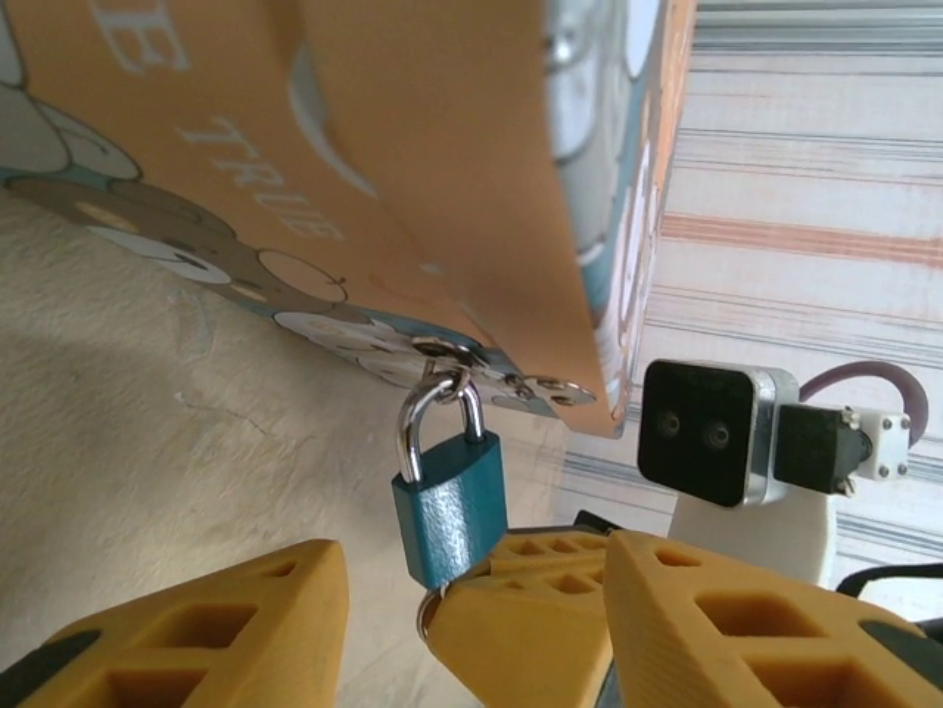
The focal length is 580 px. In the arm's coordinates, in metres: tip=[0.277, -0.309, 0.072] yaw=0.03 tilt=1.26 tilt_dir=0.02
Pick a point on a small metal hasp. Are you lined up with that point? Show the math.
Small metal hasp: pixel (460, 356)
Spot straight below the gripper: (187, 494)
Error right in the picture ≈ 0.028 m
Error up in the picture ≈ 0.023 m
Picture right, in the arm's axes = (cos(yaw), sin(yaw)) = (cos(0.03), sin(0.03)) = (1.000, 0.030)
Picture up, in the arm's axes = (-sin(yaw), cos(yaw)) = (-0.030, 1.000)
Move = error right * picture right + error up * picture up = 0.028 * (1.000, 0.030) + 0.023 * (-0.030, 1.000) = (0.027, 0.024) m
Target = tip + move = (0.277, -0.309) + (0.027, 0.024) = (0.304, -0.285) m
Length of the move = sqrt(0.027^2 + 0.024^2) = 0.036 m
Lined up (within 0.02 m)? 0.036 >= 0.02, so no
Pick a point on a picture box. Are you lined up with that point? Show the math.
Picture box: pixel (370, 164)
Spot straight below the gripper: (187, 494)
Error right in the picture ≈ -0.018 m, after correcting for the viewing angle (in raw pixels, the point is right of the landing spot)
Error up in the picture ≈ 0.065 m
Picture right, in the arm's axes = (cos(yaw), sin(yaw)) = (cos(0.03), sin(0.03)) = (1.000, 0.030)
Picture up, in the arm's axes = (-sin(yaw), cos(yaw)) = (-0.030, 1.000)
Move = error right * picture right + error up * picture up = -0.018 * (1.000, 0.030) + 0.065 * (-0.030, 1.000) = (-0.020, 0.064) m
Target = tip + move = (0.277, -0.309) + (-0.020, 0.064) = (0.257, -0.245) m
Length of the move = sqrt((-0.020)^2 + 0.064^2) = 0.067 m
Lined up (within 0.02 m)? 0.067 >= 0.02, so no
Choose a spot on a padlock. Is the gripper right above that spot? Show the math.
Padlock: pixel (450, 509)
Spot straight below the gripper: (187, 494)
Error right in the picture ≈ 0.016 m
Error up in the picture ≈ -0.004 m
Picture right, in the arm's axes = (cos(yaw), sin(yaw)) = (cos(0.03), sin(0.03)) = (1.000, 0.030)
Picture up, in the arm's axes = (-sin(yaw), cos(yaw)) = (-0.030, 1.000)
Move = error right * picture right + error up * picture up = 0.016 * (1.000, 0.030) + (-0.004) * (-0.030, 1.000) = (0.016, -0.004) m
Target = tip + move = (0.277, -0.309) + (0.016, -0.004) = (0.293, -0.313) m
Length of the move = sqrt(0.016^2 + (-0.004)^2) = 0.016 m
Lined up (within 0.02 m)? 0.016 < 0.02, so yes
